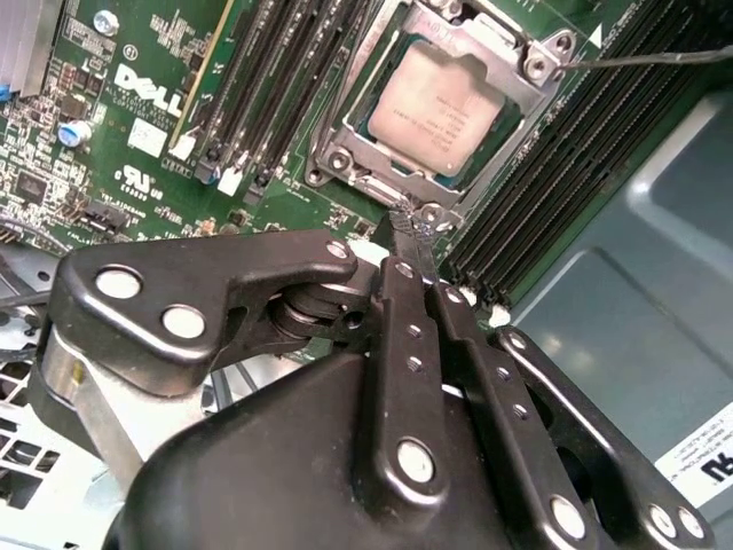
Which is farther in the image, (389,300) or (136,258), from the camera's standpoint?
(389,300)

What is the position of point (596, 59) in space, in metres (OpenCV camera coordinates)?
(0.090, -0.083, 0.175)

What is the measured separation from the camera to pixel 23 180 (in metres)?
0.190

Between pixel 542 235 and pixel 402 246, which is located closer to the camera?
pixel 402 246

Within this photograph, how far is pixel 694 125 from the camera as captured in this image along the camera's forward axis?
18.6 cm

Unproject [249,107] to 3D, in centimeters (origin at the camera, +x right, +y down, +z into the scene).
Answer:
(-4.5, -6.4, 17.6)

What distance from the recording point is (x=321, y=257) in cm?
10.6

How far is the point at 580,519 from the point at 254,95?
16.8cm

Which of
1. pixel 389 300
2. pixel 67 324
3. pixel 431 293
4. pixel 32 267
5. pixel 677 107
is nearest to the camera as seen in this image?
pixel 67 324

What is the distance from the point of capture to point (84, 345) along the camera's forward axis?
0.218 ft

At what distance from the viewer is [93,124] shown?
0.593ft

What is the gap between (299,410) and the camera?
0.068 meters

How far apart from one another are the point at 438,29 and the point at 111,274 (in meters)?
0.144

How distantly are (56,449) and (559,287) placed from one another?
0.243m

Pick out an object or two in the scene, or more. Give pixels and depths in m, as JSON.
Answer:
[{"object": "thin metal lever", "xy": [641, 60], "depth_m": 0.135}, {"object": "cpu", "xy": [441, 105], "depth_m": 0.174}]

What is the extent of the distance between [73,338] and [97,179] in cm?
15.2

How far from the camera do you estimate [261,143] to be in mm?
184

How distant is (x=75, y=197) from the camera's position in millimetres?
194
